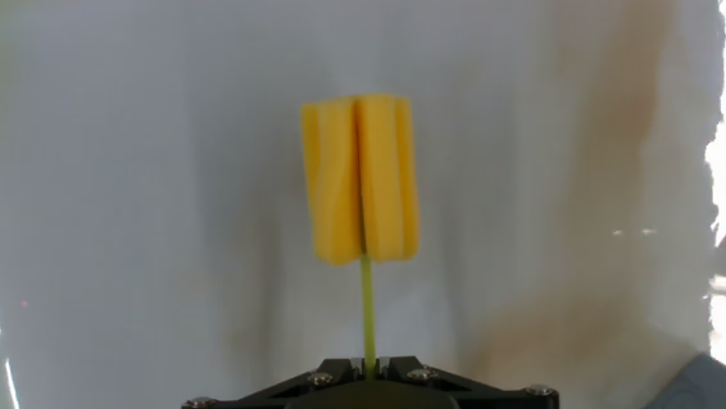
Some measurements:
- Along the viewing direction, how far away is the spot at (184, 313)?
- 0.307 metres
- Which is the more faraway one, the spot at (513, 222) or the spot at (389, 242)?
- the spot at (513, 222)
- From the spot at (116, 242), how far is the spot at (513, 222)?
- 0.209 metres
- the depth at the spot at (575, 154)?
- 0.312 metres
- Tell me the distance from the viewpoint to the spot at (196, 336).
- 0.309 metres
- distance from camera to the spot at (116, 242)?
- 0.298 metres
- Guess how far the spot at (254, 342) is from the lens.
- 0.313 metres
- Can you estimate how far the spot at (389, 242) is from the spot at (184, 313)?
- 0.193 metres
